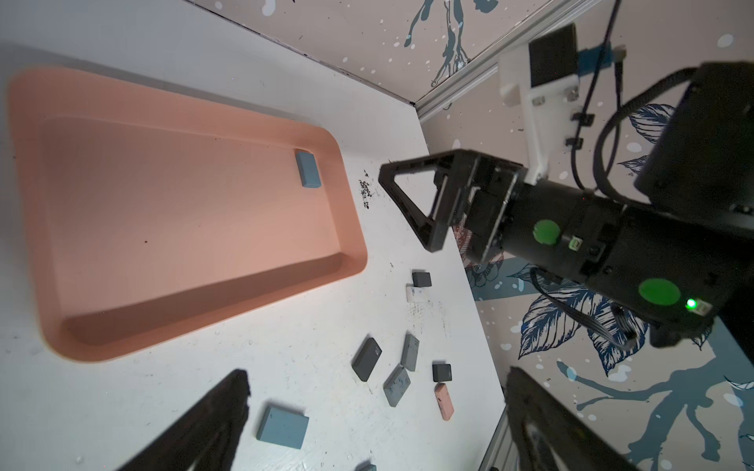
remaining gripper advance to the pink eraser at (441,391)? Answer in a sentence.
The pink eraser at (441,391) is 8.4 in ahead.
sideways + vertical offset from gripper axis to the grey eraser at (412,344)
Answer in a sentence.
The in-plane displacement from the gripper axis to the grey eraser at (412,344) amounts to 2.3 in to the right and 9.8 in down.
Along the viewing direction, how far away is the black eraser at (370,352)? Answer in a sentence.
It's roughly 13.7 in from the lens.
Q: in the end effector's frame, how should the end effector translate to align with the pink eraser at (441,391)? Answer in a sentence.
Adjust 4.3 in to the right and 13.0 in down.
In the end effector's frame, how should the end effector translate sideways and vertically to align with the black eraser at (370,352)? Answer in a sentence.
To center the black eraser at (370,352) on the tool axis, the gripper moves 0.2 in to the left and 8.0 in down.
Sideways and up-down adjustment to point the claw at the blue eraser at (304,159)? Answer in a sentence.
Go 3.7 in to the left and 0.3 in up.
